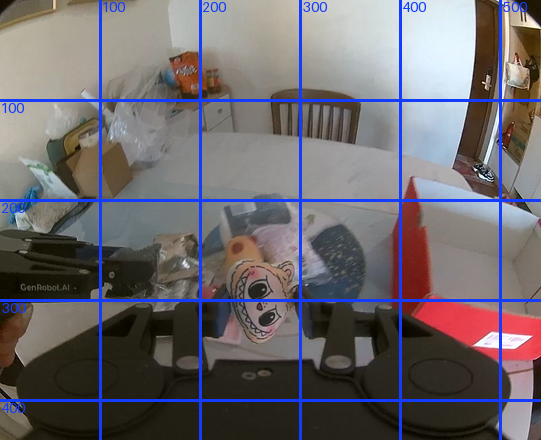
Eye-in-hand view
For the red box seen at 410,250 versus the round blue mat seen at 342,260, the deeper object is the round blue mat.
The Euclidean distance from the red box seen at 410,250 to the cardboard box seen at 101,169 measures 24 inches.
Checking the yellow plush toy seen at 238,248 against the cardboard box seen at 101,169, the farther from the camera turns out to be the cardboard box.
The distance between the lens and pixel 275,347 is 10 inches.
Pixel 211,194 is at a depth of 19 inches.
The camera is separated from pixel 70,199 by 20 inches.
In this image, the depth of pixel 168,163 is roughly 24 inches.
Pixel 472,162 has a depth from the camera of 85 inches.
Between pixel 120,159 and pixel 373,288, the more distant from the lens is pixel 120,159.
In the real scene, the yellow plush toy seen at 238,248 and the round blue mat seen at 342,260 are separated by 6 inches, point to point.
